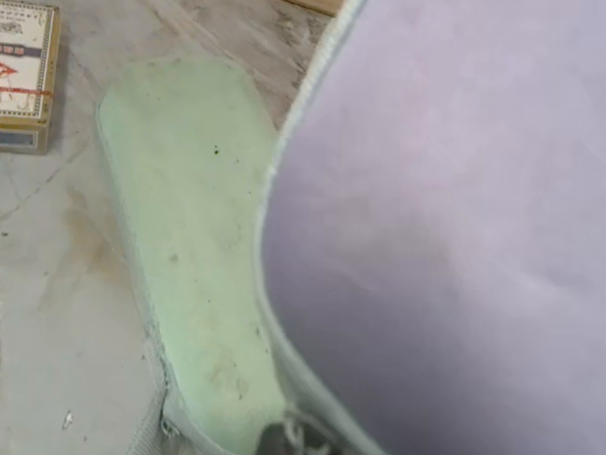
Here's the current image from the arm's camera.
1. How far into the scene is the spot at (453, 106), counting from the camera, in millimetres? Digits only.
71
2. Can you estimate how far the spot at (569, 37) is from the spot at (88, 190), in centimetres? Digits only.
25.6
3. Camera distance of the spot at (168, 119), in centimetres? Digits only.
26.8
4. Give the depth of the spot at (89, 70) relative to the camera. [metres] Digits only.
0.334
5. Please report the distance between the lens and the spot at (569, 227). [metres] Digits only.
0.068
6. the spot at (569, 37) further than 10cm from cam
no
